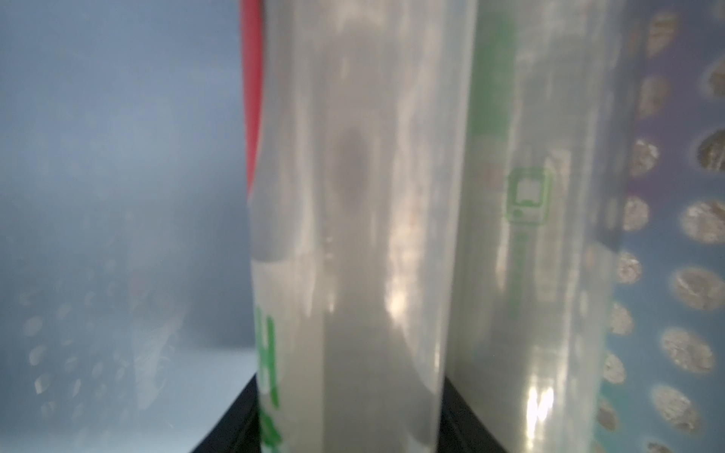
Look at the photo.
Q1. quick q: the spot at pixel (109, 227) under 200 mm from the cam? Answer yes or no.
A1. Yes

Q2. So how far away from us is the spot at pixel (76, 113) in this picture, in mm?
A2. 89 mm

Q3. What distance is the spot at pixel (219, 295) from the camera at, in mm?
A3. 103 mm

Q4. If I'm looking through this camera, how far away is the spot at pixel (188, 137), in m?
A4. 0.09 m

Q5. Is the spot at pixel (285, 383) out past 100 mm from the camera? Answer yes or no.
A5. No

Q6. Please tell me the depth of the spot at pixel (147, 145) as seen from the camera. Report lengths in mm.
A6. 93 mm

